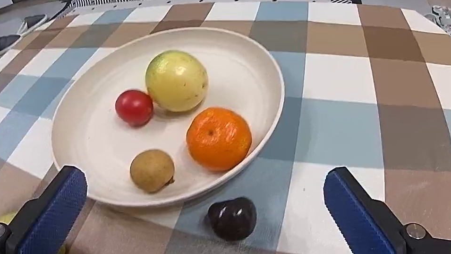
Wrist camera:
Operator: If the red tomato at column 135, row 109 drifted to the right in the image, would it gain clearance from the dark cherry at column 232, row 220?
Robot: no
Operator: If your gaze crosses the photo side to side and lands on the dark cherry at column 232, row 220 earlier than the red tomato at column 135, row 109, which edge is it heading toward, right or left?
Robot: left
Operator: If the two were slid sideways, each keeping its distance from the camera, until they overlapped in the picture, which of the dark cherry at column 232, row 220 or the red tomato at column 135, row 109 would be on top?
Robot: the dark cherry
